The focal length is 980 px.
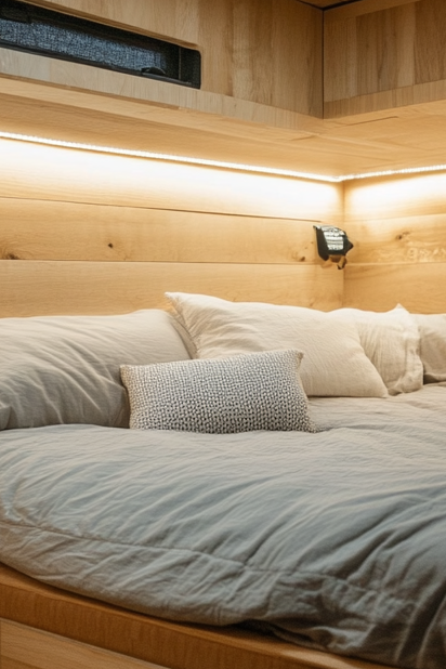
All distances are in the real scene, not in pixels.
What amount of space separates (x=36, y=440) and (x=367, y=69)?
1475mm

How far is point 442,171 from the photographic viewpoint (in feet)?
10.6

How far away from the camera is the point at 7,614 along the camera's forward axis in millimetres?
1518

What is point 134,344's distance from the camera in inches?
88.0

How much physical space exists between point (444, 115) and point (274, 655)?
1783 millimetres

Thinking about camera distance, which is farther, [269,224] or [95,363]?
[269,224]

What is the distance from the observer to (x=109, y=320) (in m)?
2.31

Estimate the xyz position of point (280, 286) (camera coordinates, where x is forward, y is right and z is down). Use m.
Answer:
(3.18, 0.19, -0.15)

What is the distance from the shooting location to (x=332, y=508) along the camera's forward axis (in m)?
1.17

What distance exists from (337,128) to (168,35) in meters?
0.58

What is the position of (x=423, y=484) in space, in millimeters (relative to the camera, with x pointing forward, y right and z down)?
(1203, 251, 188)

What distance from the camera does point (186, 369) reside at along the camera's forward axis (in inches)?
80.6

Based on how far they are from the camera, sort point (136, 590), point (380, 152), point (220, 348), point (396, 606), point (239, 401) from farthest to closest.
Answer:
point (380, 152), point (220, 348), point (239, 401), point (136, 590), point (396, 606)

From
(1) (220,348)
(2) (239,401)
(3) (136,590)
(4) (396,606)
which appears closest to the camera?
(4) (396,606)

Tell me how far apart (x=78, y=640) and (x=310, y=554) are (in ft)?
1.49

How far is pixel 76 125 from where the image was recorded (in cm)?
237

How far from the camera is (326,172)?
131 inches

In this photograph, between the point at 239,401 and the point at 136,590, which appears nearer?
the point at 136,590

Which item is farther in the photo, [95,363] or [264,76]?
[264,76]

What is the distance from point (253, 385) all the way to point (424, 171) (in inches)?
60.5

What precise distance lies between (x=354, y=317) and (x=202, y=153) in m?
0.63

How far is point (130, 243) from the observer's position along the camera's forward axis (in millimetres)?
2696

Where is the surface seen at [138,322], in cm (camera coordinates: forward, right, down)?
(235, -20, -3)
